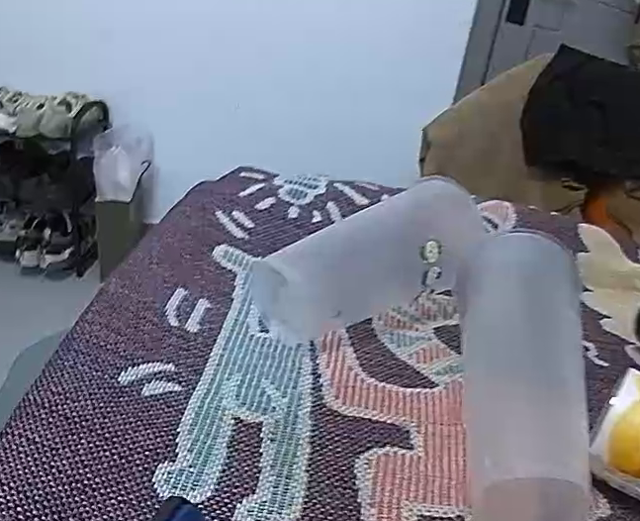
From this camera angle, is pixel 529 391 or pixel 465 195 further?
pixel 465 195

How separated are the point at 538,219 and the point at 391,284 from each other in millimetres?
215

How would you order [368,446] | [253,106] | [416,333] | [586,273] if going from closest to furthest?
[368,446] → [416,333] → [586,273] → [253,106]

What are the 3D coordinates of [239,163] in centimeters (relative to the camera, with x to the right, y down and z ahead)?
(-25.1, -29.6, 185.0)

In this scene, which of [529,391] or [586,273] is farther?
[586,273]

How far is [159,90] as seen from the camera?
1.775m

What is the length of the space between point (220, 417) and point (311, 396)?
5.5 cm

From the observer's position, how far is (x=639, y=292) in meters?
0.490

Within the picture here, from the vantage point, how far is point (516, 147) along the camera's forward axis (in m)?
1.020

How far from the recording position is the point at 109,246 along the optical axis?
179.8 centimetres

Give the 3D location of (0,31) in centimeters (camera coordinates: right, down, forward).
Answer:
(-109.3, -77.0, 172.7)

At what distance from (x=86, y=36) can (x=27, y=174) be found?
0.452 m

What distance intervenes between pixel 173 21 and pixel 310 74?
44.8 centimetres

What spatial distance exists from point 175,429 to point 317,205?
0.256m

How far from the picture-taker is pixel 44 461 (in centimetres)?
24.9

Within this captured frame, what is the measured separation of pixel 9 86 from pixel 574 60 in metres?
1.731

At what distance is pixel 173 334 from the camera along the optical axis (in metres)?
0.358

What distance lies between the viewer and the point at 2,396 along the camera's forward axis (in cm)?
80.9

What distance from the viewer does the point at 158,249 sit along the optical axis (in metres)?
0.424

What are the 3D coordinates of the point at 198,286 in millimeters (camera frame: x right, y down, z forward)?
(-83, 16, 408)

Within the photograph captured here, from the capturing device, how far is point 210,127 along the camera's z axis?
71.34 inches

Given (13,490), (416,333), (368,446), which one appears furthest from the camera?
(416,333)

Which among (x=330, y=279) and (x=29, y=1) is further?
(x=29, y=1)
